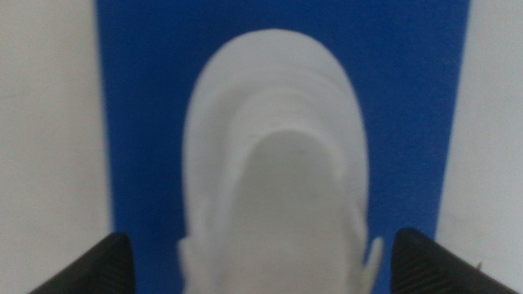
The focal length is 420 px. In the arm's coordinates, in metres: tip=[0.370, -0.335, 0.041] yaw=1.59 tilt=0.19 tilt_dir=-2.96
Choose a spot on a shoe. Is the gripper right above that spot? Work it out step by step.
Shoe: pixel (275, 177)
Where the gripper would land: (265, 236)
Offset right in the picture ≈ 0.004 m
Offset up in the picture ≈ 0.019 m
Picture right, in the arm's axes = (cos(yaw), sin(yaw)) = (cos(1.59), sin(1.59)) = (-0.019, 1.000)
Picture up, in the arm's axes = (-sin(yaw), cos(yaw)) = (-1.000, -0.019)
Move = offset right * picture right + offset up * picture up = 0.004 * (-0.019, 1.000) + 0.019 * (-1.000, -0.019) = (-0.019, 0.004) m
Target = tip + move = (0.370, -0.335) + (-0.019, 0.004) = (0.351, -0.331) m
Length of the move = sqrt((-0.019)^2 + 0.004^2) = 0.019 m
Lined up (within 0.02 m)? 0.019 < 0.02, so yes
